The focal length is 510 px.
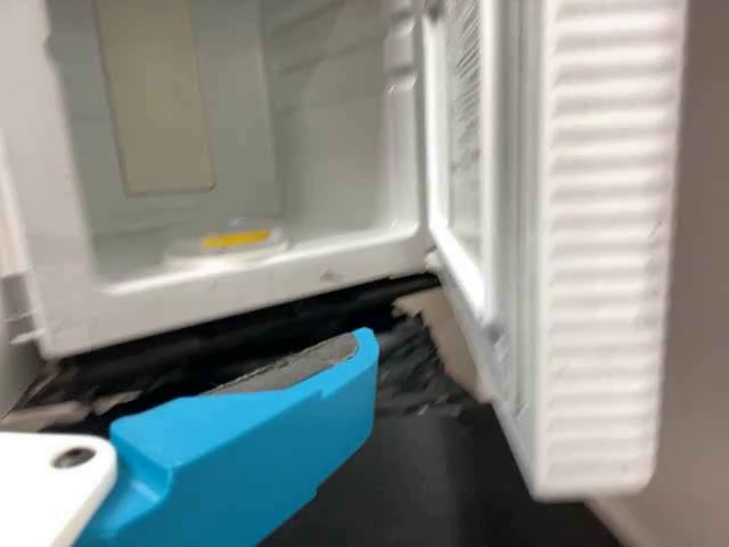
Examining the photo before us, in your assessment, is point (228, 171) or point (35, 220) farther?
point (228, 171)

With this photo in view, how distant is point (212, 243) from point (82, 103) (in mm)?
282

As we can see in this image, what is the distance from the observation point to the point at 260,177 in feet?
2.112

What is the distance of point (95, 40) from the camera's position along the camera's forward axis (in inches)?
20.37

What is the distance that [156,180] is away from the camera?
22.46 inches

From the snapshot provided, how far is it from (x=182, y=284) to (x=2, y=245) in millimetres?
103

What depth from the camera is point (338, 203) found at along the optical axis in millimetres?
550

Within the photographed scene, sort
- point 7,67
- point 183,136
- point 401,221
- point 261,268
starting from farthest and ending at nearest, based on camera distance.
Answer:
1. point 183,136
2. point 401,221
3. point 261,268
4. point 7,67

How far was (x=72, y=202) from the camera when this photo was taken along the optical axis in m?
0.292

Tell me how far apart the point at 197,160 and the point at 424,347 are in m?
0.359

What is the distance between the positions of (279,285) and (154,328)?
0.302ft

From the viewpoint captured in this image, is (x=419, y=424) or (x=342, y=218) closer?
(x=419, y=424)

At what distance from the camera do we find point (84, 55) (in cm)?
51.4

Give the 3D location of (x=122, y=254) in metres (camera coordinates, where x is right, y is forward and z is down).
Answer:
(-0.200, 0.427, -0.015)

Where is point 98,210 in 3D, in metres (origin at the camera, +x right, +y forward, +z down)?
(-0.279, 0.542, -0.066)

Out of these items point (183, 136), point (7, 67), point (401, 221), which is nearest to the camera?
point (7, 67)

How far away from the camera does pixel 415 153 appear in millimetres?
446

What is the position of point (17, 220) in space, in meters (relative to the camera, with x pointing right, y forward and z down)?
(-0.187, 0.278, -0.028)

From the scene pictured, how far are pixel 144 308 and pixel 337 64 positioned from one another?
317mm

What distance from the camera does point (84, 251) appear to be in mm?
300

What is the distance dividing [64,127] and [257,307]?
16.5 cm

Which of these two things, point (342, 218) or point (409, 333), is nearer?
point (409, 333)

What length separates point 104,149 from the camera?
53.6cm
